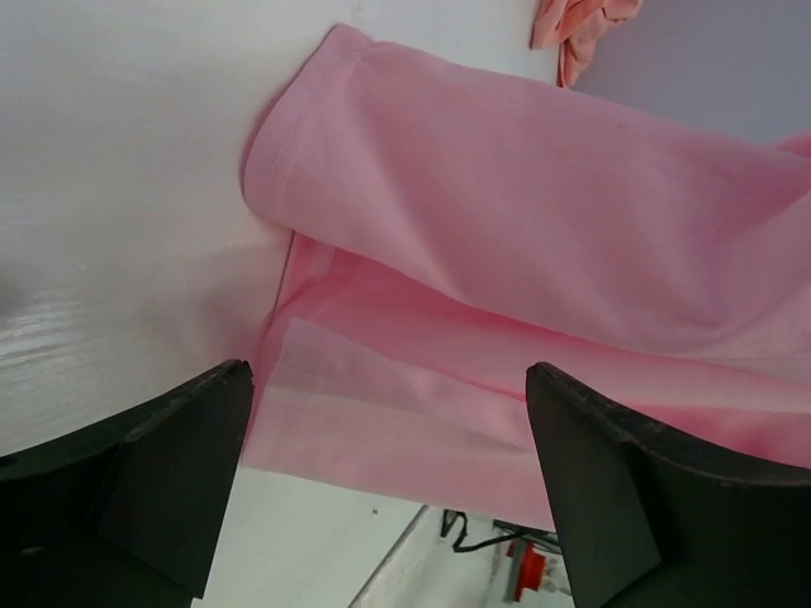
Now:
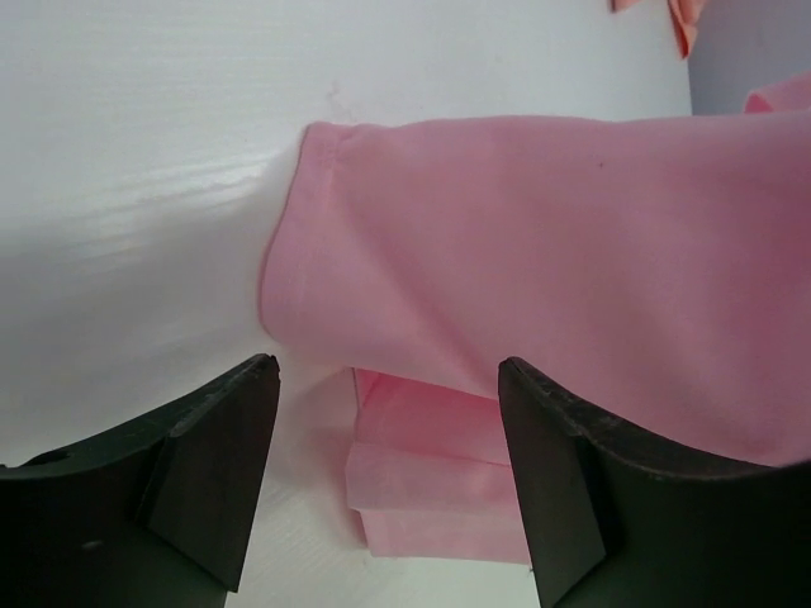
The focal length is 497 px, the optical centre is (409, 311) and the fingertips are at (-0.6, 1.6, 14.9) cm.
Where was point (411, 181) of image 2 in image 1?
[438, 103]
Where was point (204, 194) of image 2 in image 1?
[214, 43]
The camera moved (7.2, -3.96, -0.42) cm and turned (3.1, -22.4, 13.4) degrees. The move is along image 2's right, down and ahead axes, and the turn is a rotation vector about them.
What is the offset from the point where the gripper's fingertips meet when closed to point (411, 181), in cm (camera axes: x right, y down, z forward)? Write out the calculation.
Match in image 1: (438, 103)
Lens distortion: small
Without the rotation = (438, 103) rotated by (-3.1, 22.4, -13.4) degrees = (591, 93)
Disparity in x = 591 - 411 = 180 px
Pixels from centre = 591 - 409 = 182 px
Depth = (focal length * move right - pixels from centre * move ahead) / disparity = (497 * 7.2 - 182 * (-0.42)) / 180 = (3578.4 - (-76.44)) / 180 = 3654.84 / 180 = 20.3 cm
Right of the camera = (x - centre x) * depth / focal length = (411 - 409) * 20.3 / 497 = 0.1 cm
Down from the camera = (y - centre y) * depth / focal length = (181 - 311) * 20.3 / 497 = -5.3 cm
Offset = (right, down, depth) - fingertips = (0.1, -5.3, 20.3) - (-0.6, 1.6, 14.9) = (0.7, -6.9, 5.4) cm
If I closed now, would that point be between the fingertips? no
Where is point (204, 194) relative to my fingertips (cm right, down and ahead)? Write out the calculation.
Match in image 1: (214, 43)
Lens distortion: small
Without the rotation = (214, 43) rotated by (-3.1, 22.4, -13.4) degrees = (371, 123)
Disparity in x = 371 - 204 = 167 px
Pixels from centre = 371 - 409 = -38 px
Depth = (focal length * move right - pixels from centre * move ahead) / disparity = (497 * 7.2 - (-38) * (-0.42)) / 167 = (3578.4 - 15.96) / 167 = 3562.44 / 167 = 21.3 cm
Right of the camera = (x - centre x) * depth / focal length = (204 - 409) * 21.3 / 497 = -8.8 cm
Down from the camera = (y - centre y) * depth / focal length = (194 - 311) * 21.3 / 497 = -5.0 cm
Offset = (right, down, depth) - fingertips = (-8.8, -5.0, 21.3) - (-0.6, 1.6, 14.9) = (-8.2, -6.6, 6.4) cm
If I closed now, would that point be between the fingertips? no
